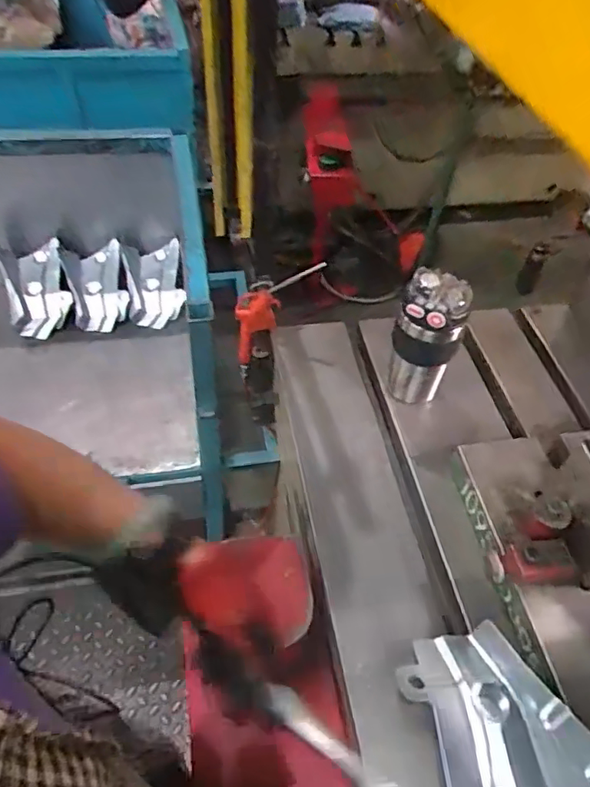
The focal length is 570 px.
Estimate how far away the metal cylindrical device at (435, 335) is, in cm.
72.2
